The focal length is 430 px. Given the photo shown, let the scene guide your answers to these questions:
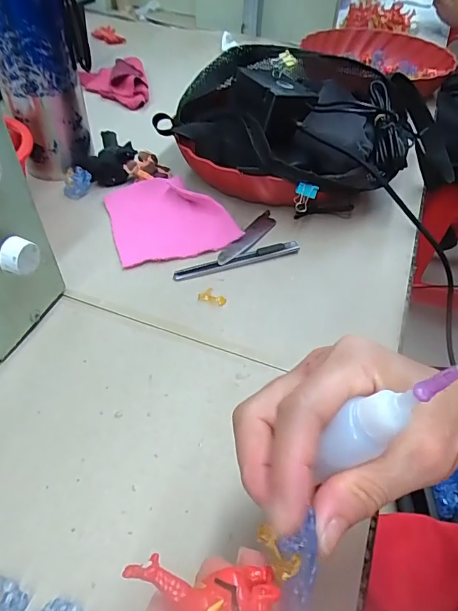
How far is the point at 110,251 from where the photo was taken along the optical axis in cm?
41.7

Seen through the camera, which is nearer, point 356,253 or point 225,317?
point 225,317

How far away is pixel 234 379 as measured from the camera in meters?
0.326

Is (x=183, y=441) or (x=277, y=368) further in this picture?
(x=277, y=368)

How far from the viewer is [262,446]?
0.576 ft

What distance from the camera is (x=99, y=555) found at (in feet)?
0.795

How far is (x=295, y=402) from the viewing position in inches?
6.48

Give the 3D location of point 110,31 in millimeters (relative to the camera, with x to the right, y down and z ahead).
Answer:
(-220, -512, 808)

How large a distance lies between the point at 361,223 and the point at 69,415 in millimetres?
342

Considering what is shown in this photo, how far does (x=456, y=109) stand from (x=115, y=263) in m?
0.849

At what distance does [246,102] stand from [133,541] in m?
0.428

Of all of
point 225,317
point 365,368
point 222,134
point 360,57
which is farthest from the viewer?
point 360,57

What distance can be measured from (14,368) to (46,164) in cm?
26.3

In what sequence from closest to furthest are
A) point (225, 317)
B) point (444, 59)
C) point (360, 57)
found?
point (225, 317) < point (444, 59) < point (360, 57)

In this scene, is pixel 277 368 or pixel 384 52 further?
pixel 384 52

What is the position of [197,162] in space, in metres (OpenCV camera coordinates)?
(-0.033, -0.149, 0.451)

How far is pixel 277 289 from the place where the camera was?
39.3cm

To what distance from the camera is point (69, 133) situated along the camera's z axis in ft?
1.545

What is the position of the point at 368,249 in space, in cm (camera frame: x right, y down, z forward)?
(14.0, -5.6, 43.4)

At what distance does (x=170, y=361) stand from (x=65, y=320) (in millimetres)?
98

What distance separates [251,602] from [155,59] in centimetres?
104.0

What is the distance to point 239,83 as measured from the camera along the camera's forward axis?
475 millimetres

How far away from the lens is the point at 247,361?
0.335 meters
